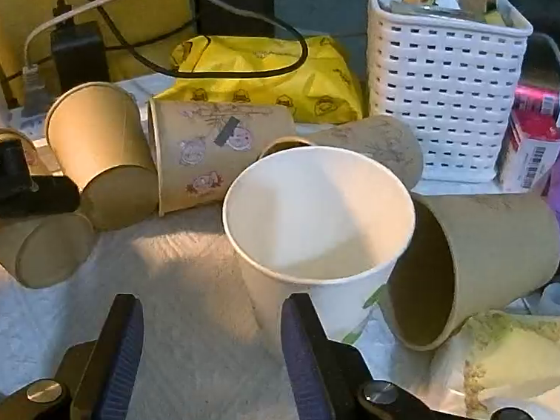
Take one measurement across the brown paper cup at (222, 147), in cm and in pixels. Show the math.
Physical size: about 6.8 cm
Endpoints: (155, 157), (271, 141)
Apparent size = sqrt((271 - 155)^2 + (157 - 141)^2) = 117 px
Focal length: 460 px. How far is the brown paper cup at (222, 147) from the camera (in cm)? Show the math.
Distance = focal length * physical size / apparent size = 460 * 6.8 / 117 = 26.7 cm
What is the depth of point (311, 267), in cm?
20.5
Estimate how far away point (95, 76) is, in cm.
31.5
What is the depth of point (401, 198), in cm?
16.8
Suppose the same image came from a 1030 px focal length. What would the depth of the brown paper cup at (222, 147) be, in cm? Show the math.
Distance = focal length * physical size / apparent size = 1030 * 6.8 / 117 = 59.9 cm
